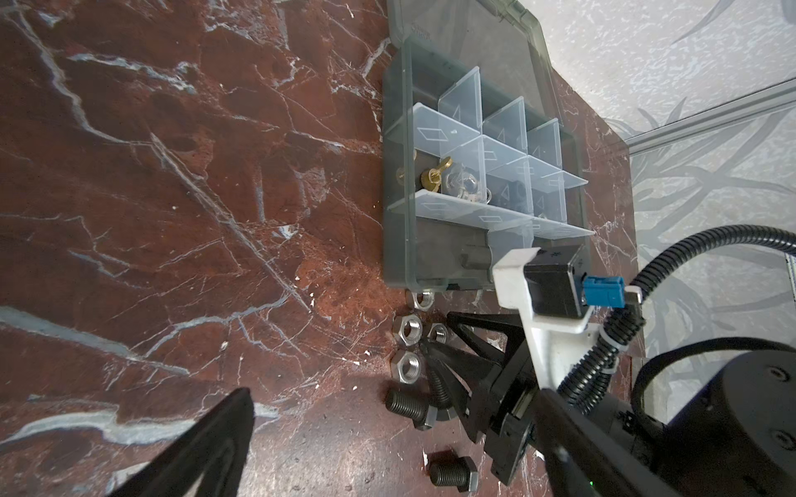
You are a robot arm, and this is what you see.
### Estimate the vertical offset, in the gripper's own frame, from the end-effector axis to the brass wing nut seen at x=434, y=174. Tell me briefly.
24 millimeters up in the wrist view.

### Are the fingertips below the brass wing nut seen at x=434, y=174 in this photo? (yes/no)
Yes.

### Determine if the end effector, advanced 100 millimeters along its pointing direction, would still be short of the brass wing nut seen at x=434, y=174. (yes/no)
yes

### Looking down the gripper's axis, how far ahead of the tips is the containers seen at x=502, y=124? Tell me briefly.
279 millimeters.

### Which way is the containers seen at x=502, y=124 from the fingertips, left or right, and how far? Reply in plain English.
124 millimeters right to line up with the containers seen at x=502, y=124.

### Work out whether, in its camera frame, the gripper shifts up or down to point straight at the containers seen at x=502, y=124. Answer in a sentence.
It has to go up to point at the containers seen at x=502, y=124.

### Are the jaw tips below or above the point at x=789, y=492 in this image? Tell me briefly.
The jaw tips appear above the point at x=789, y=492 in the image.

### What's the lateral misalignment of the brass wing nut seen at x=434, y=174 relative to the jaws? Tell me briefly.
41 millimeters right, more or less.

